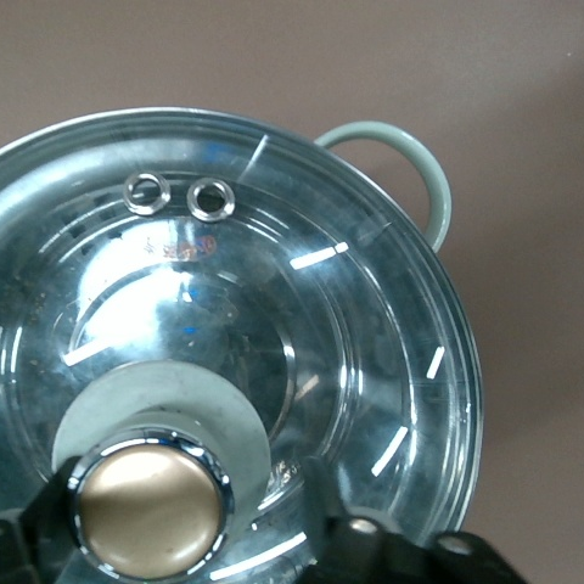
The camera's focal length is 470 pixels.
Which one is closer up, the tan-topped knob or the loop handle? tan-topped knob
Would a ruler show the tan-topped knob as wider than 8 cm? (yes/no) No.
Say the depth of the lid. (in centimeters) 19.5
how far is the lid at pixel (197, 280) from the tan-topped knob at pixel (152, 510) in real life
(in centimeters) 9.6
